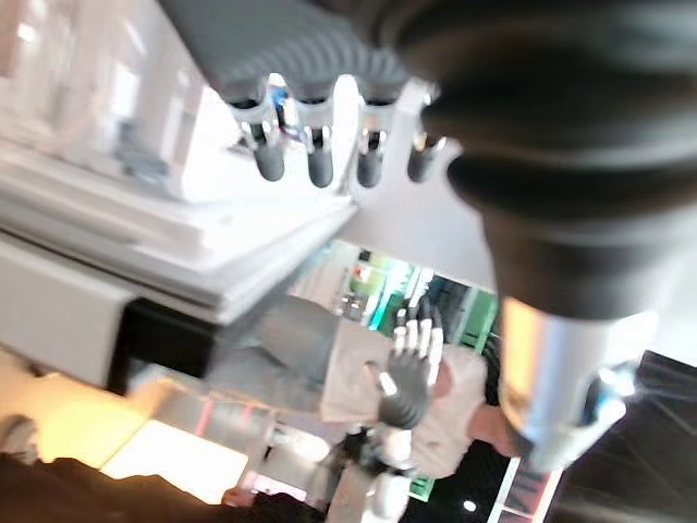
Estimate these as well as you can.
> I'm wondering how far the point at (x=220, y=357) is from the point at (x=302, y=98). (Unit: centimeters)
11.4
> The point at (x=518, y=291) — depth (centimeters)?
7.8
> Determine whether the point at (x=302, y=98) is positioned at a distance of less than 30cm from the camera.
Yes.
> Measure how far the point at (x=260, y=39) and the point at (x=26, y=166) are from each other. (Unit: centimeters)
20.4
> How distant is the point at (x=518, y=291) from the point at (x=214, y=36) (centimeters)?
8.5
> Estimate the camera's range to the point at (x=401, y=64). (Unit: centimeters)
6.2
